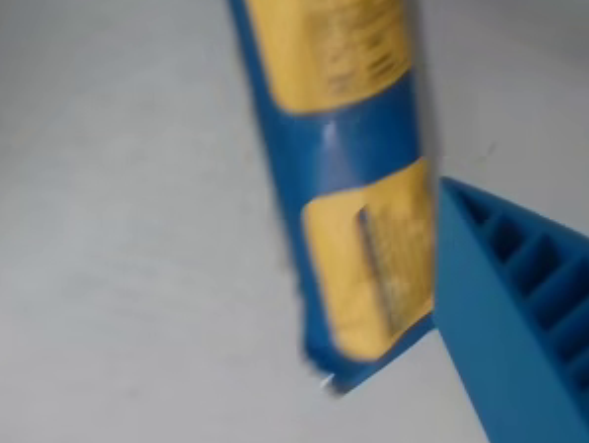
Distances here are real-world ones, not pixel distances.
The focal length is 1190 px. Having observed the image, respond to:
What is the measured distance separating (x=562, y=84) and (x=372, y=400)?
0.343 ft

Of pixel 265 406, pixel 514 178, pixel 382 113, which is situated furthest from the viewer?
pixel 265 406

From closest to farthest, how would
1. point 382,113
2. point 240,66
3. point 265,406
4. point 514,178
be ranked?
1. point 382,113
2. point 240,66
3. point 514,178
4. point 265,406

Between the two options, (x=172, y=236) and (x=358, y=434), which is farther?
(x=358, y=434)

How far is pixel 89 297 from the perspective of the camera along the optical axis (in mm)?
323

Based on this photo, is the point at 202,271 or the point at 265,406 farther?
the point at 265,406

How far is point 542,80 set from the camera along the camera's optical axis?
30.7cm

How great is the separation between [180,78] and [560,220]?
109 millimetres

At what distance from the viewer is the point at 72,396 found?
0.34 metres

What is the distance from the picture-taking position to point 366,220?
0.29m

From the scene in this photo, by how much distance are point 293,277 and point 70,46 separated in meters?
0.09

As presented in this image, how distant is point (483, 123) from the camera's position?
0.31 m

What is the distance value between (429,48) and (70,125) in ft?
0.30

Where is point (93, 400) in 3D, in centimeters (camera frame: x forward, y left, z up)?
(33.8, 5.7, -5.1)

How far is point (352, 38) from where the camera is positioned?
0.878 feet

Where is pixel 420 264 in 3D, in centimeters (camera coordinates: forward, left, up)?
(30.0, -3.1, -1.1)

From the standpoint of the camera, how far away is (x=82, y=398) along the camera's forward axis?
337 millimetres

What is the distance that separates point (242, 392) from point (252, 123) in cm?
8.3

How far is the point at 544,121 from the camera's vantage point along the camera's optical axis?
312 millimetres

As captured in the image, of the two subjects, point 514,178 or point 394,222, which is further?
point 514,178

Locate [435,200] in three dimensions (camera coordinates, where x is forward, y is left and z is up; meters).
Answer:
(0.323, -0.038, 0.006)

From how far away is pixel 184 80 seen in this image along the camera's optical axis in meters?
0.30

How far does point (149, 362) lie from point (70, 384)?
0.02m
